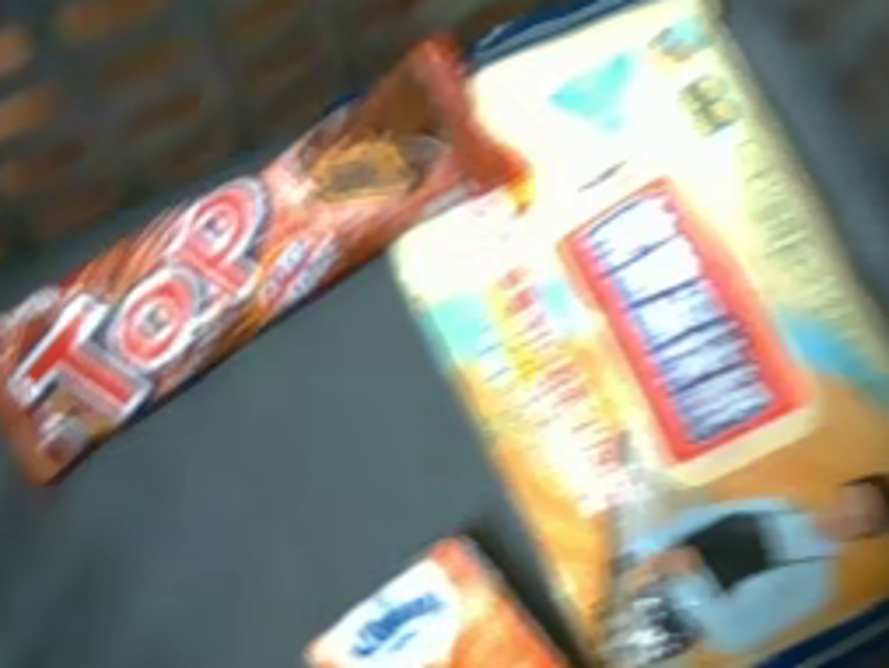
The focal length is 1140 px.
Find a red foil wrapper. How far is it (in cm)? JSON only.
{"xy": [89, 354], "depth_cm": 34.6}
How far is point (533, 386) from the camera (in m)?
0.342
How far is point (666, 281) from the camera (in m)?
0.343
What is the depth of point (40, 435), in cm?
34.4
